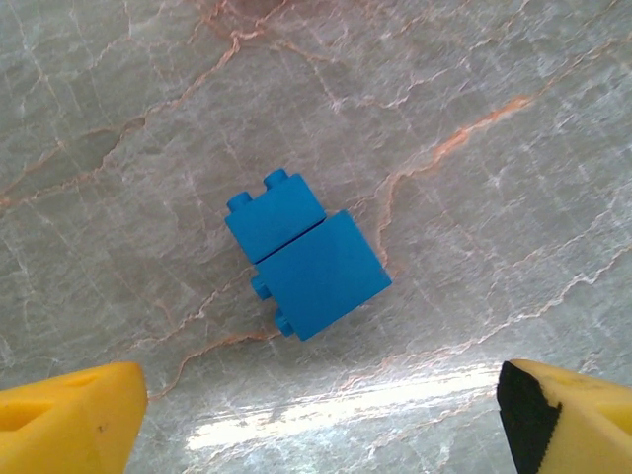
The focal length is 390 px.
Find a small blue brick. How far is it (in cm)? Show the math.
Position in the image: (267, 222)
Edge pixels: (234, 236), (309, 189)
Size in pixels = √((309 − 234)² + (236 − 189)²) = 89 px
Physical size ≈ 3.1 cm
Depth = focal length × physical size ÷ size in pixels = 390 × 3.1 ÷ 89 = 13.6 cm
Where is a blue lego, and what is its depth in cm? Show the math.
Position in the image: (321, 271)
Edge pixels: (250, 281), (351, 216)
Size in pixels = √((351 − 250)² + (281 − 216)²) = 120 px
Physical size ≈ 4.3 cm
Depth = focal length × physical size ÷ size in pixels = 390 × 4.3 ÷ 120 = 14.0 cm
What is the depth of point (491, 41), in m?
0.18
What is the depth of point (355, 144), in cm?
17.1
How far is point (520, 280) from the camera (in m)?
0.17
